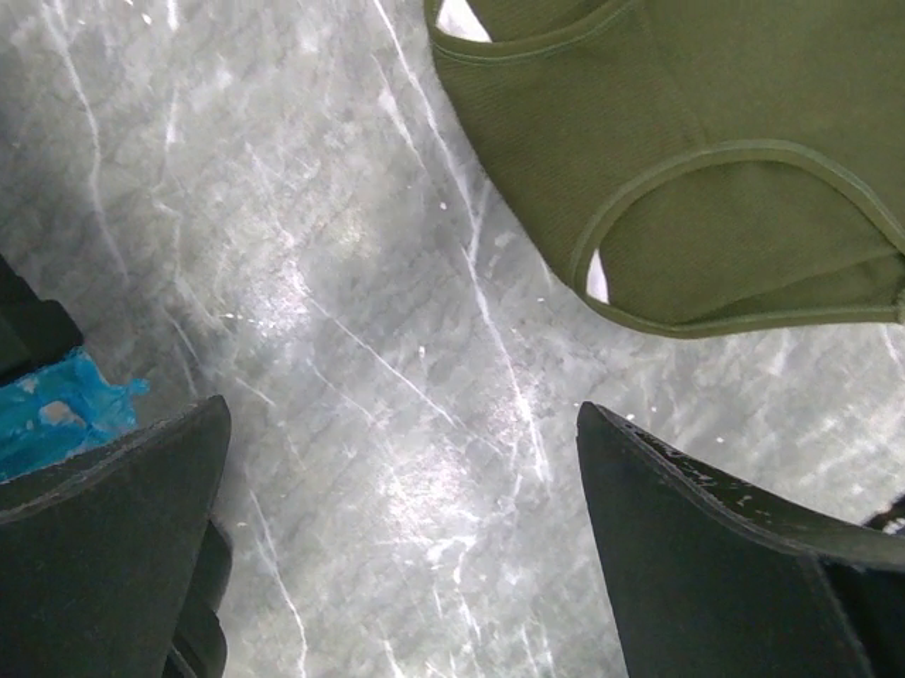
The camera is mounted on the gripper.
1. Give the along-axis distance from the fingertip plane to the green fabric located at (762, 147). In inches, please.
Roughly 6 in.
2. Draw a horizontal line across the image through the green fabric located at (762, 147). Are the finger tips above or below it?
Below.
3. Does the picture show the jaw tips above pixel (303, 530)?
Yes.
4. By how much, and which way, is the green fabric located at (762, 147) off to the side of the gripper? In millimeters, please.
145 mm to the right.
